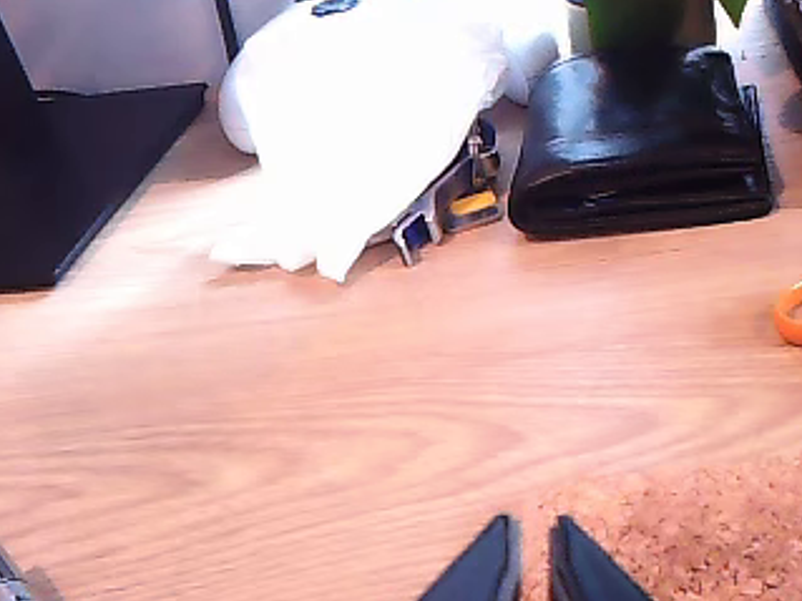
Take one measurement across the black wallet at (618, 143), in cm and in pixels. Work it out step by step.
True size ≈ 9.1 cm
Edges: (521, 151), (759, 132)
Size in the image = √((759 − 521)² + (151 − 132)²) = 239 px
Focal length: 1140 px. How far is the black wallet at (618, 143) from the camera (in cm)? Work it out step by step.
Distance = focal length × true size / size in the image = 1140 × 9.1 / 239 = 43.4 cm
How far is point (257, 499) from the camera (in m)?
0.330
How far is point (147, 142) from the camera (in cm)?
55.0
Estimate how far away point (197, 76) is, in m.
0.615
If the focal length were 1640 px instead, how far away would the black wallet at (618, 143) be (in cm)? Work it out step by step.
Distance = focal length × true size / size in the image = 1640 × 9.1 / 239 = 62.4 cm
